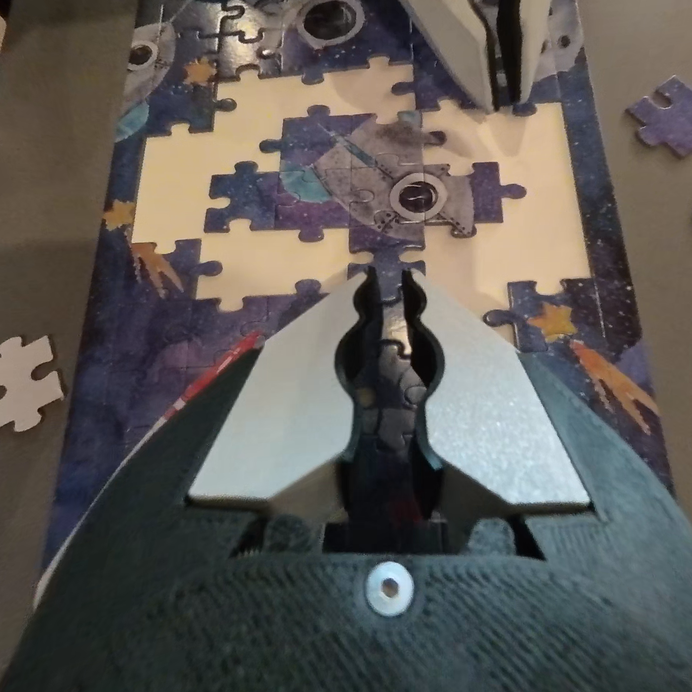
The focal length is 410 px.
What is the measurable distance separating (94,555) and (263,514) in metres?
0.02

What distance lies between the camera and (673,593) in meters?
0.05

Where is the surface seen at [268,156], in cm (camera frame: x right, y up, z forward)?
(-3.3, 8.5, 17.7)

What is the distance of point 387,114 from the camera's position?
0.17 meters

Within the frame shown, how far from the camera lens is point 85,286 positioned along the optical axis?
0.18 meters

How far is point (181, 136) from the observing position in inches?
7.40

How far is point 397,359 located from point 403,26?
0.520 ft

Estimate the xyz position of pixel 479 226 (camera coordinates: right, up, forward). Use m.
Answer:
(0.055, 0.049, 0.153)

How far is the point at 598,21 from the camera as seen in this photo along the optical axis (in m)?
0.16

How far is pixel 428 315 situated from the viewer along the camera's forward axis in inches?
4.13

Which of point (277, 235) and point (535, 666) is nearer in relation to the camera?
point (535, 666)

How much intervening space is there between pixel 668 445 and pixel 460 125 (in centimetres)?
14.6

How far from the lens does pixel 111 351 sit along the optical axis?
174 millimetres

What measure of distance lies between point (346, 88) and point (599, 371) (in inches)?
6.34

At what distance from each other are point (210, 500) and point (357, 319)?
0.05 meters

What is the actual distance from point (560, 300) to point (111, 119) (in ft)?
0.71

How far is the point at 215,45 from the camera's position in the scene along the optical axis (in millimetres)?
194

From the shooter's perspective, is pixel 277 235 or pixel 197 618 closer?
pixel 197 618

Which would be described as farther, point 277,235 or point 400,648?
point 277,235

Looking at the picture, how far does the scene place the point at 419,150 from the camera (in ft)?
0.54

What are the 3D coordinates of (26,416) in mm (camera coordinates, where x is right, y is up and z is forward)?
(-121, -25, 175)
